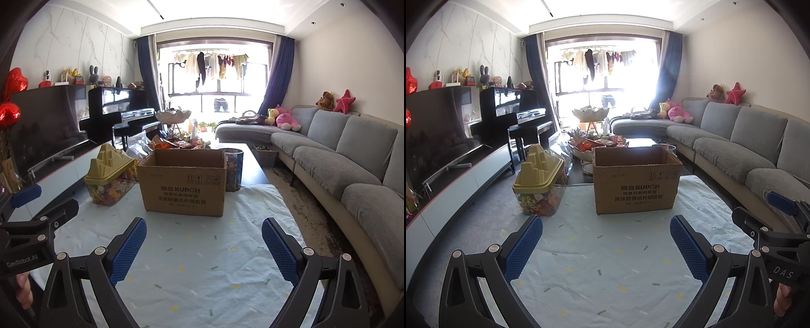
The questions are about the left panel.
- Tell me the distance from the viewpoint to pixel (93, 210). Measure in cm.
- It's roughly 42cm from the lens.
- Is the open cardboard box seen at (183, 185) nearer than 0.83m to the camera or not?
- Yes
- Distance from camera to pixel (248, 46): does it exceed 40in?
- Yes
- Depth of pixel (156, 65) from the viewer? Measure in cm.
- Somewhere near 233cm.
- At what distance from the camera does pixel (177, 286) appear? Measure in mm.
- It's about 232mm away.
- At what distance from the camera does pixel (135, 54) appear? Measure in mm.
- Looks like 2290mm.
